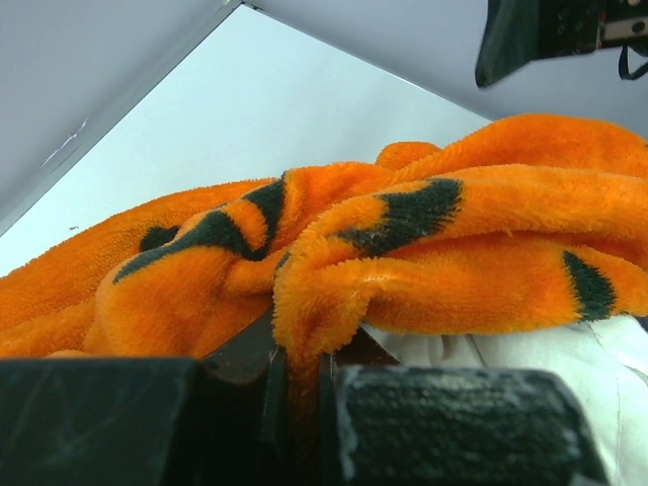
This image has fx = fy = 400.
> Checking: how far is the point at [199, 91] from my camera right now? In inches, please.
27.8
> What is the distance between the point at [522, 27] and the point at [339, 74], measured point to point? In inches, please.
23.9
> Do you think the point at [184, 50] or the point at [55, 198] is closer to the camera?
point at [55, 198]
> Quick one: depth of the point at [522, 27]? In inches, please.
8.8
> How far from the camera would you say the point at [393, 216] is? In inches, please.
4.1
